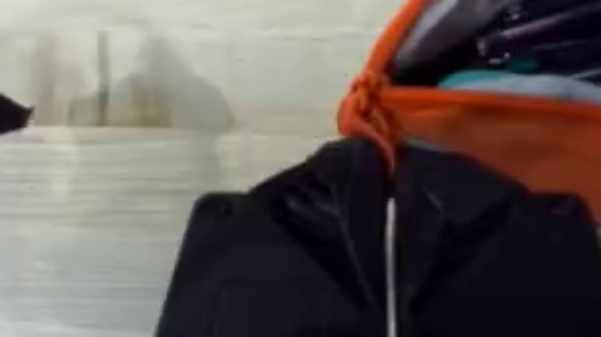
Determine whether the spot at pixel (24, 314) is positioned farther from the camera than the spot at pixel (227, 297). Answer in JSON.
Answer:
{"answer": true}
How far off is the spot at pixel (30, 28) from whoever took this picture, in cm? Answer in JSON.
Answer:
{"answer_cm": 36.2}
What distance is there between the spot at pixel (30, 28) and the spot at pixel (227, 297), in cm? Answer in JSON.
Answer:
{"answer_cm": 28.0}
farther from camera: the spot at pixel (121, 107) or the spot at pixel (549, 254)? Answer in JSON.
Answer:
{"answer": "spot at pixel (121, 107)"}
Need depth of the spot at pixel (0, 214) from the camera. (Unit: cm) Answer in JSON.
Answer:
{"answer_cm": 36.4}
